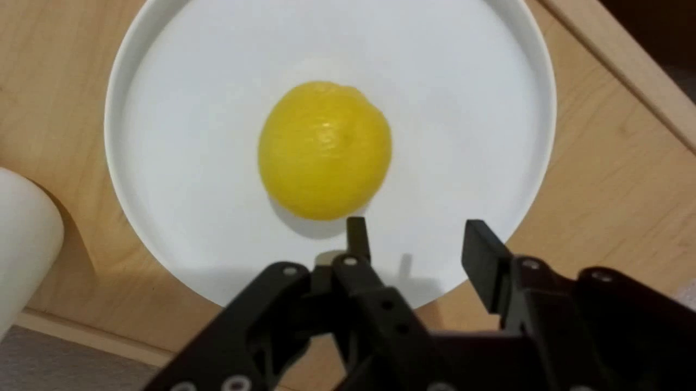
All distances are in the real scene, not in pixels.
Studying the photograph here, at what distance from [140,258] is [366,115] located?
7.63 inches

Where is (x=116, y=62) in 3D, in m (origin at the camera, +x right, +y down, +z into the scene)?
(-0.113, -0.066, 0.194)

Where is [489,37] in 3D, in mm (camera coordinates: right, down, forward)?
(75, -86, 215)

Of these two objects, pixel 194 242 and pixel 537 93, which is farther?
pixel 194 242

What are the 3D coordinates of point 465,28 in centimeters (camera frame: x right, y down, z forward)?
(6.1, -9.0, 21.2)

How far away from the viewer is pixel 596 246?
1.067 feet

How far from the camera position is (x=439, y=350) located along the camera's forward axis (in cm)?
8.0

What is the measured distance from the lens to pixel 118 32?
20.3 centimetres

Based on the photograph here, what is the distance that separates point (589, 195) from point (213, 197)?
267 millimetres

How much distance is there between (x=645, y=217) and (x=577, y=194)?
0.237ft

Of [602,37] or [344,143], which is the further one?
[602,37]

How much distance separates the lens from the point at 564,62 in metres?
0.237

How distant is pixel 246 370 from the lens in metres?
0.083

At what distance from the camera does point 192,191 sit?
245 mm

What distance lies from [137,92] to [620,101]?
0.290 metres

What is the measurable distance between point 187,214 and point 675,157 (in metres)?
0.341

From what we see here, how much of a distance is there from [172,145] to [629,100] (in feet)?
0.938

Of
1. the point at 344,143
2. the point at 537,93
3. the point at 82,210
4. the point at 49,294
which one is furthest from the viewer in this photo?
the point at 49,294

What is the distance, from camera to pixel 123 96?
20.8 centimetres

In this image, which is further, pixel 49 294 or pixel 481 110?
pixel 49 294

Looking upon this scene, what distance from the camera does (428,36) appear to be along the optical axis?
21.4 centimetres

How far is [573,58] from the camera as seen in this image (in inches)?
9.32

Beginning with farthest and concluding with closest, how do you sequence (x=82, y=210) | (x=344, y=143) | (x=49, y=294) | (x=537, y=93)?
(x=49, y=294), (x=82, y=210), (x=537, y=93), (x=344, y=143)
